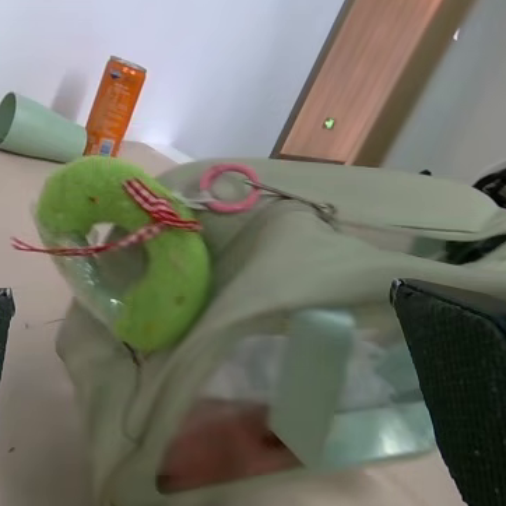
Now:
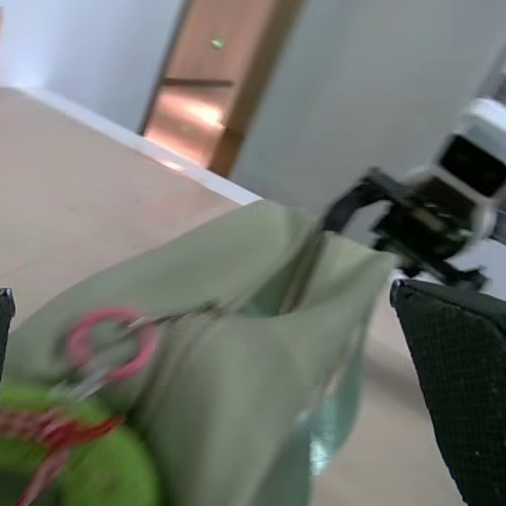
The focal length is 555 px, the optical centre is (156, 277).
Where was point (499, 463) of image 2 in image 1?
on the gripper
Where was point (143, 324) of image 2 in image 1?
moved
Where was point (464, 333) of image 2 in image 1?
on the gripper
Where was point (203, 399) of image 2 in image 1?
moved
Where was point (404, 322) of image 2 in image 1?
on the gripper
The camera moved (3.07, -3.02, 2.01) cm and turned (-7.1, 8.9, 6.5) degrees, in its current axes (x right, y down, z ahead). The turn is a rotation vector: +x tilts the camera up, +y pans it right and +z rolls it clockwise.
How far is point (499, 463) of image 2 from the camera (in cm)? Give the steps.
Same point in image 1: it moves with the camera, so can't triangulate
Estimated depth ≈ 7.2 cm
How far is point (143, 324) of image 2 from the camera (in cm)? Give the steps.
Same point in image 1: it moved, so can't triangulate
Estimated depth ≈ 16.8 cm
